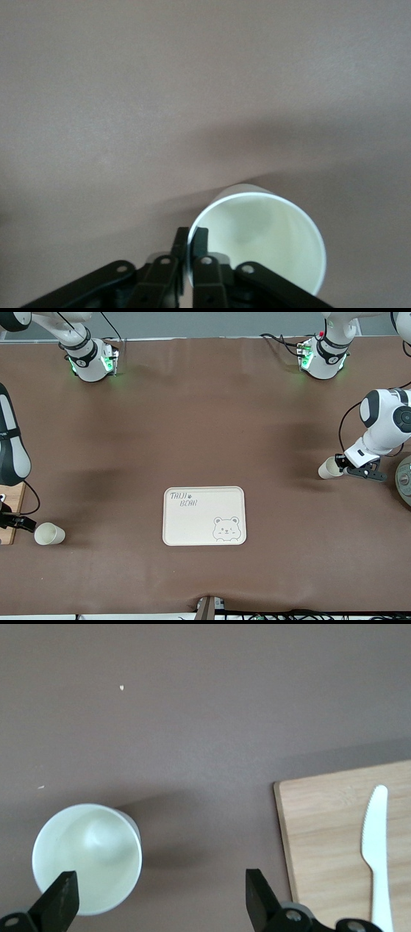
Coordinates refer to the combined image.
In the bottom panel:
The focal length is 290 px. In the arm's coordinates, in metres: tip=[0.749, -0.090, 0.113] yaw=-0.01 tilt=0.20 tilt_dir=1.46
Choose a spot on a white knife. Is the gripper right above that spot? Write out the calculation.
White knife: at (377, 851)
Going straight down, the gripper lands at: (166, 842)
Error right in the image ≈ 0.199 m
Error up in the image ≈ -0.010 m
Image right, in the arm's axes = (cos(yaw), sin(yaw)) = (cos(-0.01), sin(-0.01)) = (1.000, -0.010)
Image up, in the arm's axes = (-sin(yaw), cos(yaw)) = (0.010, 1.000)
Move = error right × image right + error up × image up = 0.199 × (1.000, -0.010) + (-0.010) × (0.010, 1.000) = (0.199, -0.012) m
Target = tip + move = (0.749, -0.090) + (0.199, -0.012) = (0.948, -0.102) m
Distance to move = √(0.199² + (-0.012)²) = 0.199 m
Lined up (within 0.02 m)? 0.199 ≥ 0.02, so no
